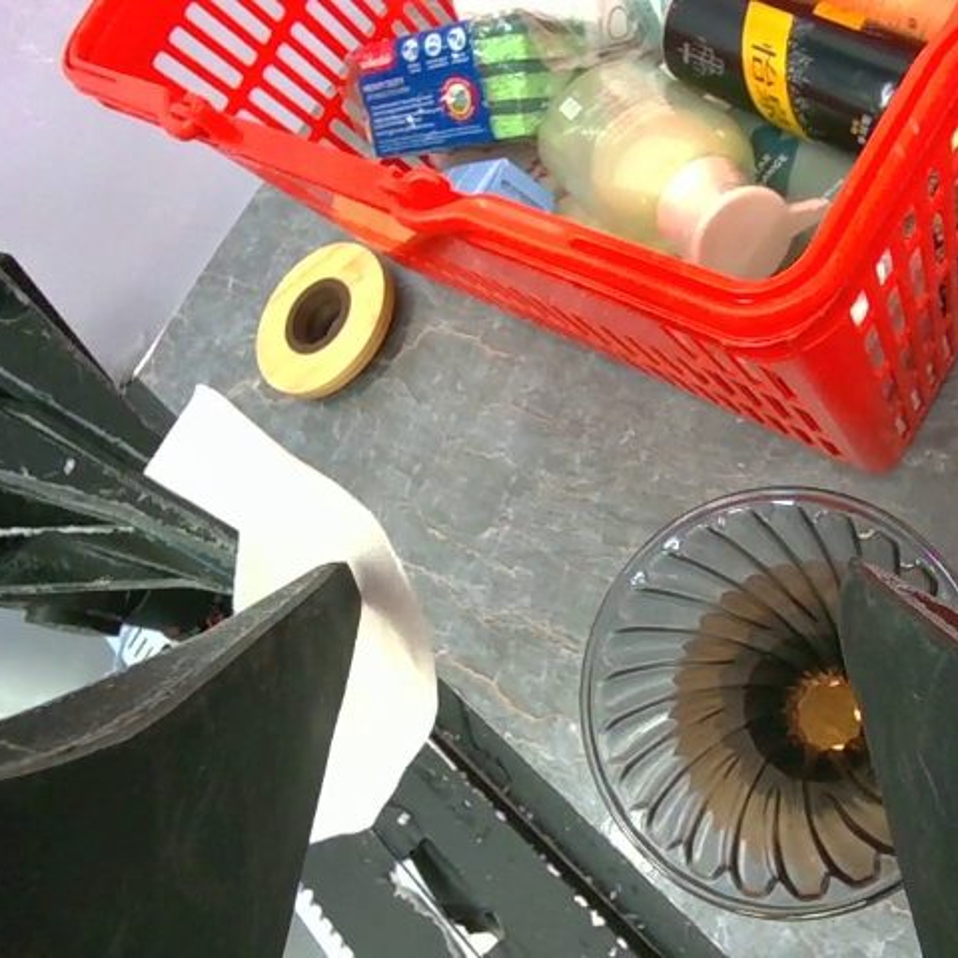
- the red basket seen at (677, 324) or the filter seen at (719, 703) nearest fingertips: the red basket
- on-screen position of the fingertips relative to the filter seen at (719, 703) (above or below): above
